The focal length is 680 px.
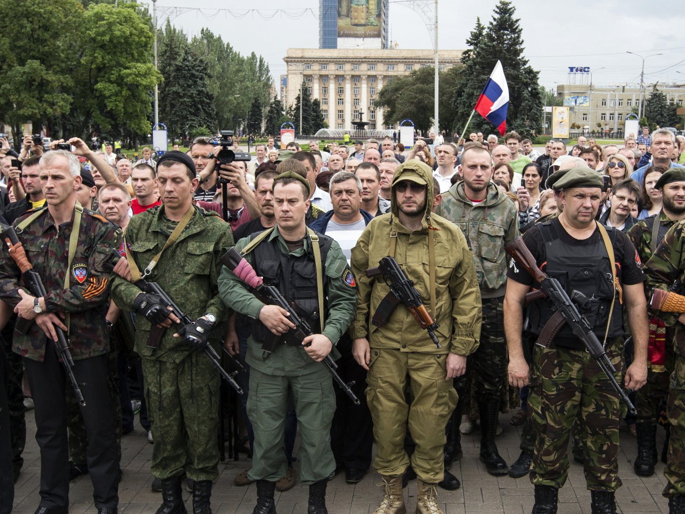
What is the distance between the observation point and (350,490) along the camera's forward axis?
4.91 meters

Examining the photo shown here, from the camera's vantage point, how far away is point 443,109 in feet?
223

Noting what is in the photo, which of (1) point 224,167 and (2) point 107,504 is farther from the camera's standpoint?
(1) point 224,167

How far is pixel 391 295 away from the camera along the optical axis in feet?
13.5

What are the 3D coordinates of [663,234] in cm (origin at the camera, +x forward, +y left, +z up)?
(525, -254, 18)

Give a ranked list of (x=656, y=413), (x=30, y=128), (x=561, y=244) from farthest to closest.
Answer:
(x=30, y=128)
(x=656, y=413)
(x=561, y=244)

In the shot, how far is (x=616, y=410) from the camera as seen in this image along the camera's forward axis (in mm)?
4047

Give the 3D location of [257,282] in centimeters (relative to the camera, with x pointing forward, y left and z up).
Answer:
(406, 50, -15)

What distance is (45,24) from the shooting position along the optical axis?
44.2 metres

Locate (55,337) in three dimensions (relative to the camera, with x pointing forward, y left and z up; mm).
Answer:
(4256, 1771, -498)

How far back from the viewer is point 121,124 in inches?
2085

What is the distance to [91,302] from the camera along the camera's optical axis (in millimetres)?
4336

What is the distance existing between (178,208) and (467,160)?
2.16m

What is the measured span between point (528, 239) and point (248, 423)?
2.69 m

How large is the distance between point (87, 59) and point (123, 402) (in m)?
46.7

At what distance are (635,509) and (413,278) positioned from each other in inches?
86.5

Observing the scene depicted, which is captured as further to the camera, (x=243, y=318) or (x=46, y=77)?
(x=46, y=77)

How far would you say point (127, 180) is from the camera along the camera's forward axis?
9.55m

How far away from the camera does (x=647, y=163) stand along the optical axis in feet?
34.9

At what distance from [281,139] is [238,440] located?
2696 centimetres

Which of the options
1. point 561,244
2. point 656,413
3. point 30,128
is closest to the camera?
point 561,244

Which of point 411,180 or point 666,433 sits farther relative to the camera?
point 666,433

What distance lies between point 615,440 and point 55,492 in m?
3.62
